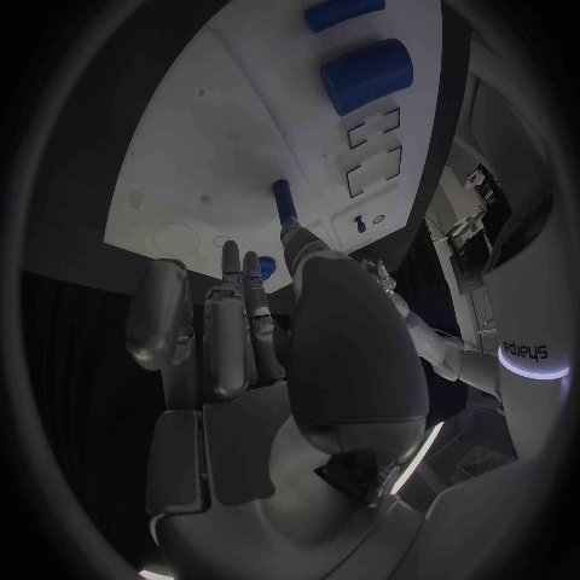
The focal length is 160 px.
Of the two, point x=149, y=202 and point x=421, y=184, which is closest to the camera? point x=149, y=202
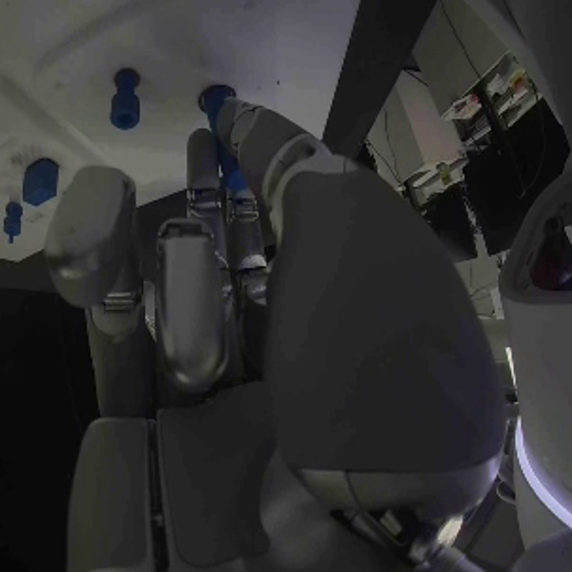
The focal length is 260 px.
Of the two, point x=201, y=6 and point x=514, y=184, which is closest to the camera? point x=201, y=6
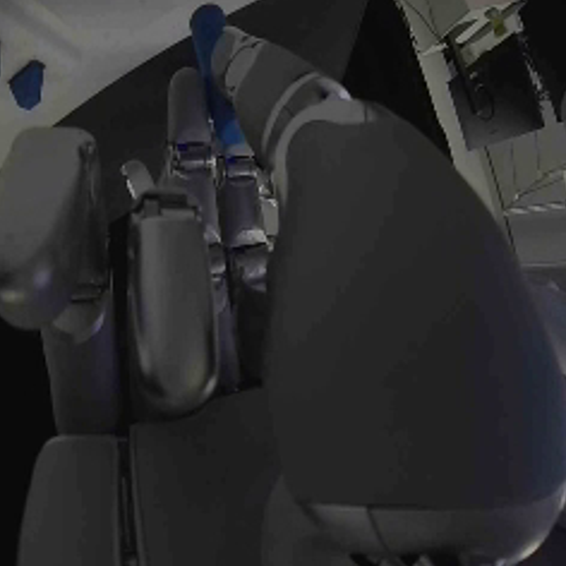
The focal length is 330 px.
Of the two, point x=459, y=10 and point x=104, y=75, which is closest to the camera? point x=104, y=75
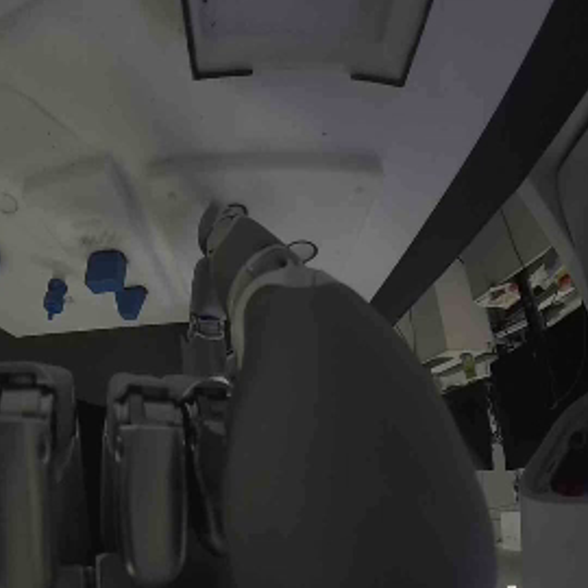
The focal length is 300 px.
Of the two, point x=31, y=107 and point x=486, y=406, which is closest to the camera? point x=31, y=107
